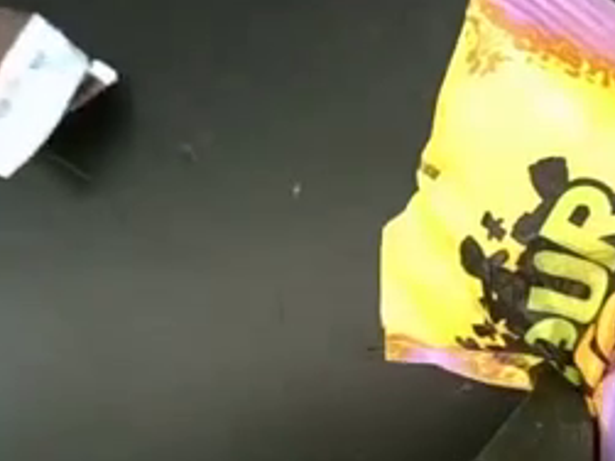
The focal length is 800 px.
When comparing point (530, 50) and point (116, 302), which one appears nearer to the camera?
point (530, 50)

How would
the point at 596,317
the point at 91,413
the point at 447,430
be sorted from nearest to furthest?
the point at 596,317
the point at 447,430
the point at 91,413

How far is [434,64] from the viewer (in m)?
0.143

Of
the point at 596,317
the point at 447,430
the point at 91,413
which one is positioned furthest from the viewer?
the point at 91,413

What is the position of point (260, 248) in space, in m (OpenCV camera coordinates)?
(-0.008, 0.003, 0.148)

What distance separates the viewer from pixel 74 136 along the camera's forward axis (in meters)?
0.162

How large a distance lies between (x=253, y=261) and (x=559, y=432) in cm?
8.0

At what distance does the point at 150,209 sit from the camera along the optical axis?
0.155 meters

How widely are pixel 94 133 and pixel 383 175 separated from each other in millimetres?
56

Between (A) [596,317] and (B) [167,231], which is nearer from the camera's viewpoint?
(A) [596,317]

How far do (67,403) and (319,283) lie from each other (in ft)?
0.167

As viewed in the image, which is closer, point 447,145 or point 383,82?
point 447,145

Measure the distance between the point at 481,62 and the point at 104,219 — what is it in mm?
83

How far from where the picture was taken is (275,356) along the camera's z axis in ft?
0.472

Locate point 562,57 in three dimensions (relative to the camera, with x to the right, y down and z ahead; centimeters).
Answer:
(3.2, -2.2, 9.8)

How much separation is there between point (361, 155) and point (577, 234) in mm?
60

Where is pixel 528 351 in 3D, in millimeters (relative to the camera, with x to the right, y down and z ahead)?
(27, 15, 94)

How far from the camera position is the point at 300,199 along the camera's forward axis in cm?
14.7

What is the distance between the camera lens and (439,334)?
102mm

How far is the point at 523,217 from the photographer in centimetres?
9.5

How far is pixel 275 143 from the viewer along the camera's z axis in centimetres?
15.0

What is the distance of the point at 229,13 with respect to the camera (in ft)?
0.512

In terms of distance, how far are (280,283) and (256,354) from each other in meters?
0.013
